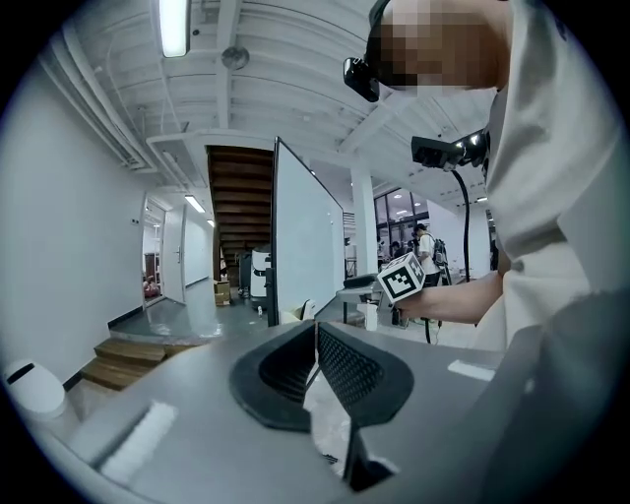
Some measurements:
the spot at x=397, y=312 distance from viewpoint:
0.29 m
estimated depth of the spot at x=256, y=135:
1.49 m
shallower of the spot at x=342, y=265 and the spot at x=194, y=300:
the spot at x=342, y=265
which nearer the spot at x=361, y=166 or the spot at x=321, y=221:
the spot at x=321, y=221
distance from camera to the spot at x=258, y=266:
2.47 m
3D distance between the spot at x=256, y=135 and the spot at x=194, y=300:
3.28 m
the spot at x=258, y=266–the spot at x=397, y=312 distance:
2.47 m
